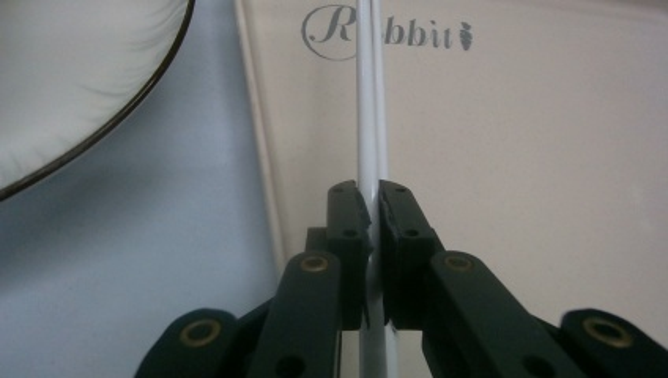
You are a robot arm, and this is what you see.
Along the optical axis, the point at (656, 158) lies beyond the point at (136, 73) by 11.3 cm.
Straight-line distance, the point at (448, 233) to the point at (136, 73): 13.0 cm.
Between the point at (306, 156) and the point at (602, 35), the lens is nearest to the point at (306, 156).
